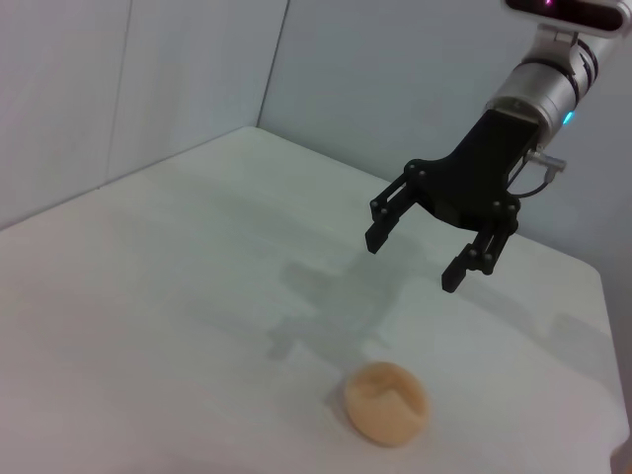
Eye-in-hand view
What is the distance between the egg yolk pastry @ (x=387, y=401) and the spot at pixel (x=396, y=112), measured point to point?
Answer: 53.5 cm
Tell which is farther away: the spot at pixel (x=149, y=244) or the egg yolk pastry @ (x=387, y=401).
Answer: the spot at pixel (x=149, y=244)
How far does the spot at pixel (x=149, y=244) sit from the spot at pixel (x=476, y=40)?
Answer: 52.3 cm
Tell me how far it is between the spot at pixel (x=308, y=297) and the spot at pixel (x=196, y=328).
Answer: 13.1 cm
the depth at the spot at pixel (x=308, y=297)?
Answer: 59.5 cm
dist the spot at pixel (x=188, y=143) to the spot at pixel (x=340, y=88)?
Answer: 26.1 cm
